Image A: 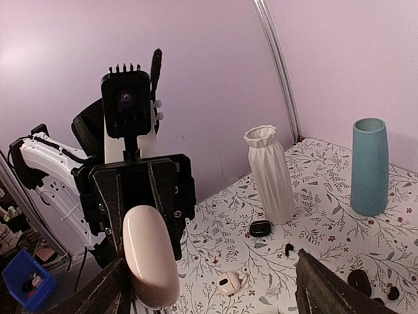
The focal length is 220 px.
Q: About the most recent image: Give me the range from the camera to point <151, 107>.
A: 16.3 cm from the camera.
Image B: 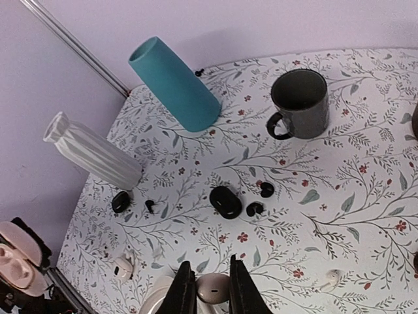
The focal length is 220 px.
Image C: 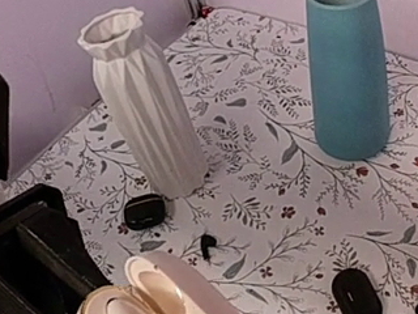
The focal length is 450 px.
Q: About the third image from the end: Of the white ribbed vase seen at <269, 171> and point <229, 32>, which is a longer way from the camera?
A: Point <229, 32>, I'd say.
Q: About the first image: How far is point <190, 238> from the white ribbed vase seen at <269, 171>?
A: Around 29.9 cm, point to point.
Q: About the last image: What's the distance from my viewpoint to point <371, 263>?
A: Somewhere near 44.5 cm.
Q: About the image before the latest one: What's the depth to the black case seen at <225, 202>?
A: The camera is 35.5 cm from the black case seen at <225, 202>.
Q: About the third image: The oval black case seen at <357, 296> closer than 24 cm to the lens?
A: No
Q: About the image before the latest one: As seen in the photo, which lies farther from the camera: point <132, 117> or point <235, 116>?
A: Point <132, 117> is the farther one.
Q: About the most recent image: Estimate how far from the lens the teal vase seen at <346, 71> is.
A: 43.7 cm.
